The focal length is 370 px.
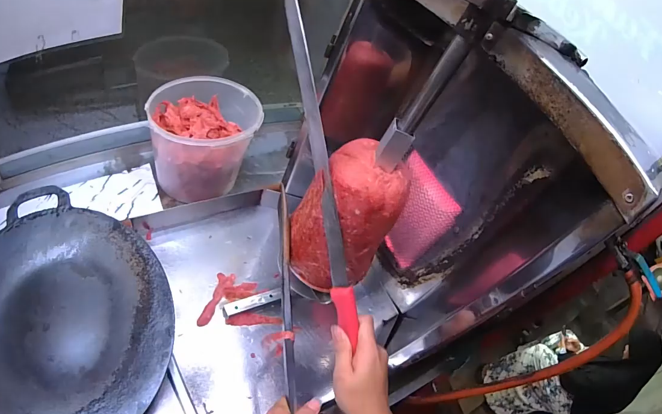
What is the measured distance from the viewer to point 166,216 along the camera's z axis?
628 millimetres

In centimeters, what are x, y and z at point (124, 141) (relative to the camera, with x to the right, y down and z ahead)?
(-46.1, -16.7, 73.9)

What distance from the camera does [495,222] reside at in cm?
43.8

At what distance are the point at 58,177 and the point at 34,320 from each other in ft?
1.332

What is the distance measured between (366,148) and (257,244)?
1.082ft

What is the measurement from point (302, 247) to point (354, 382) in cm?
17.7

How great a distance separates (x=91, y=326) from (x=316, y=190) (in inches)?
12.64

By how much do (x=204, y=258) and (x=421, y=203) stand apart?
1.205 ft

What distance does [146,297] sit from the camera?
0.411 m

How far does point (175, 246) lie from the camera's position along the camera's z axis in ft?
1.969

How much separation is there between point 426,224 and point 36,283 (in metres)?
0.550

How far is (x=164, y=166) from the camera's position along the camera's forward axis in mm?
656

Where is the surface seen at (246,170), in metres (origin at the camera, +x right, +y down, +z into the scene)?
(-0.192, -0.087, 0.838)

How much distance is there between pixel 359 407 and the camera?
37.7cm

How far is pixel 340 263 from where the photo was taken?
41.6 centimetres

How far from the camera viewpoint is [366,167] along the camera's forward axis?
394 millimetres

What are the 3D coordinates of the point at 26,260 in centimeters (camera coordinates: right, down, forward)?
(-41.1, 5.1, 37.2)

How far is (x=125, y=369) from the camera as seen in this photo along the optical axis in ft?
1.153
